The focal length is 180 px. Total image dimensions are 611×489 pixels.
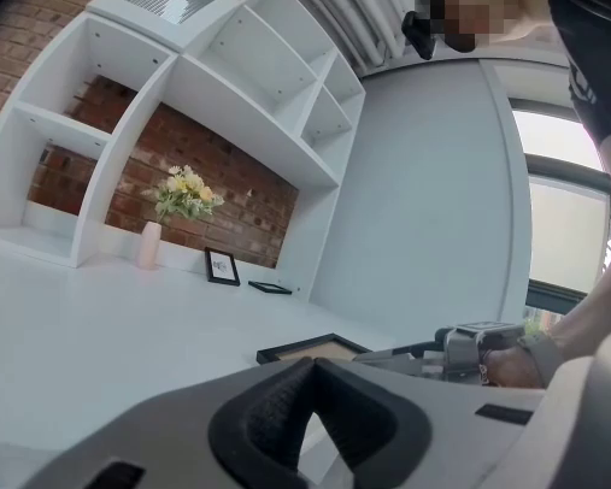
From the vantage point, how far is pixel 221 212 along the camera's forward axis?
70.8 cm

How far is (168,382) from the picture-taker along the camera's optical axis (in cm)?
10.7

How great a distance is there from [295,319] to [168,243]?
1.526 ft

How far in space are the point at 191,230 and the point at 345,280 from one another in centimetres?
75.6

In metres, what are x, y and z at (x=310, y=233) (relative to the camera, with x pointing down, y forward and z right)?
(-0.049, 0.770, 0.020)

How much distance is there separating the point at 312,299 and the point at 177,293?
80.4 cm

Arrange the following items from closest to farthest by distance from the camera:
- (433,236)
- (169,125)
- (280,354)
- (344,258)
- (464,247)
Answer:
(280,354), (169,125), (464,247), (433,236), (344,258)

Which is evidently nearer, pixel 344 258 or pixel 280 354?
pixel 280 354

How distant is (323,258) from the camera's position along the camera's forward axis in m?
1.07

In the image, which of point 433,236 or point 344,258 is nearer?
point 433,236

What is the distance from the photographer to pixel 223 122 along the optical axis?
0.51 m

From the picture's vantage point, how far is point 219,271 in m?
0.56

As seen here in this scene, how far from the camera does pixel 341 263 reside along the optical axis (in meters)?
0.99

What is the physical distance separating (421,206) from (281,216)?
0.70 m

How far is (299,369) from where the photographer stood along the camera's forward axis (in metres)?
0.09

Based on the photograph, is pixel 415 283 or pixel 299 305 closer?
pixel 299 305

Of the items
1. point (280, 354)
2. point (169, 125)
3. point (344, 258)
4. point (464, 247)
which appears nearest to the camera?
point (280, 354)

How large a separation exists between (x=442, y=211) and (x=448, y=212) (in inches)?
1.11

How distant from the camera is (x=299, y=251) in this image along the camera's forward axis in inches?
30.83

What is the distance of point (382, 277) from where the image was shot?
81.8cm

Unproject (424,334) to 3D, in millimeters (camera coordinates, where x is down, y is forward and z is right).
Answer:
(368, 620, 504)

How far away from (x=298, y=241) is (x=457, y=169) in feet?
2.83

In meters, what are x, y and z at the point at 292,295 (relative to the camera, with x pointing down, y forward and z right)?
(0.214, 0.739, -0.057)
